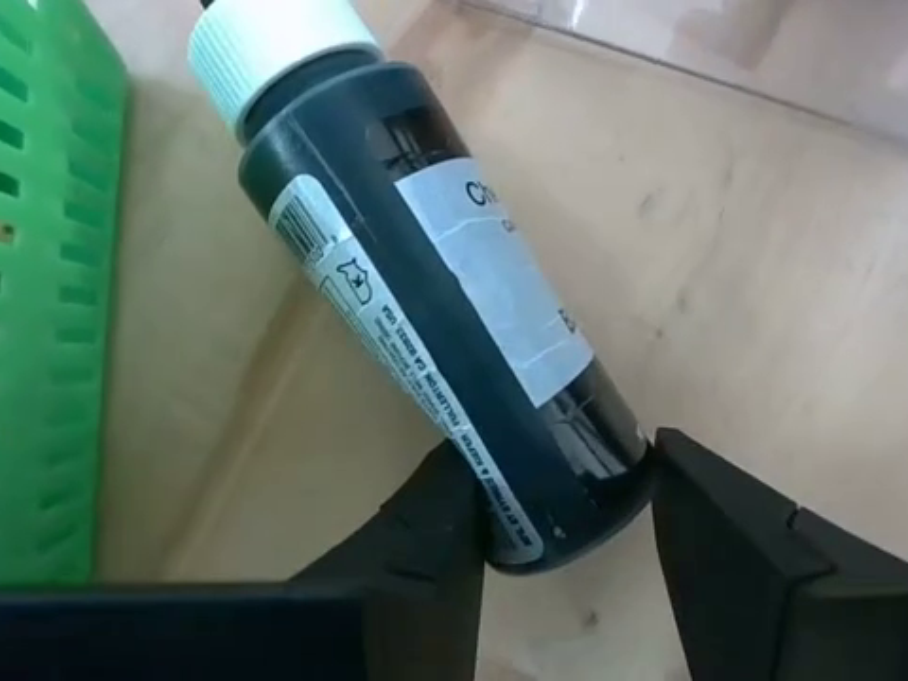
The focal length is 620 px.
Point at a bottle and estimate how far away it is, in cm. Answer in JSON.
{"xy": [364, 182], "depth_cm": 8.1}
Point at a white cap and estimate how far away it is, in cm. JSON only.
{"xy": [258, 36], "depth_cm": 8.3}
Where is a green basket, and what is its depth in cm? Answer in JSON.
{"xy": [14, 63], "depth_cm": 9.0}
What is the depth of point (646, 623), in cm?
12.1
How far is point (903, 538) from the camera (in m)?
0.122
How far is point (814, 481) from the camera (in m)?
0.122
